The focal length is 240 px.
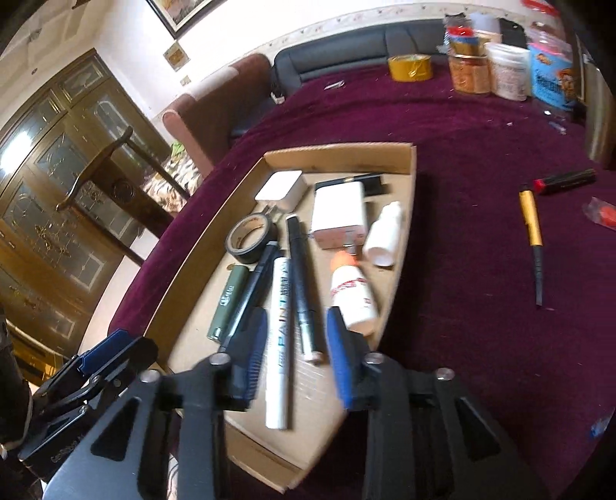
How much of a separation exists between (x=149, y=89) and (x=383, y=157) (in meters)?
3.153

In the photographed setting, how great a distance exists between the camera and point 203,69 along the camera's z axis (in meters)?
1.611

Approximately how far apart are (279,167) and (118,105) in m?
3.283

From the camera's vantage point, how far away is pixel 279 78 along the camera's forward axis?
131.4 cm

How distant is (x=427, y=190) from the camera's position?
20.4 centimetres

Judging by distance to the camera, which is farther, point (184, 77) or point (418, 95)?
point (184, 77)

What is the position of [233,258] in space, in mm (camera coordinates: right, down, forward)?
(-73, 6, 266)

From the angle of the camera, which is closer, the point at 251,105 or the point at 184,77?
the point at 251,105

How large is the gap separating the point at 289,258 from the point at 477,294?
16.6 cm

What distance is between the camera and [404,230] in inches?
5.99

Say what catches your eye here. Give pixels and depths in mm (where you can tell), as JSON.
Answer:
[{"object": "green lighter", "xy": [227, 302], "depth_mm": 211}, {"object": "tape roll", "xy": [250, 239]}, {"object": "cardboard tray", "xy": [339, 154], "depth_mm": 249}, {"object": "white paint marker", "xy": [279, 339], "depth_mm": 169}]

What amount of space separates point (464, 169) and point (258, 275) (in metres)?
0.244

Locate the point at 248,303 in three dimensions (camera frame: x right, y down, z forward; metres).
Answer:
(-0.042, 0.044, 0.202)

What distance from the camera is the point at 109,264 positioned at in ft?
7.280

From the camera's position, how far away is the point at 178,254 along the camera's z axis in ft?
1.047

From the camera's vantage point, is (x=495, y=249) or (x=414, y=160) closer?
(x=495, y=249)

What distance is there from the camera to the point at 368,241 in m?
0.177

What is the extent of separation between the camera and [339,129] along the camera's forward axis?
34.0 cm
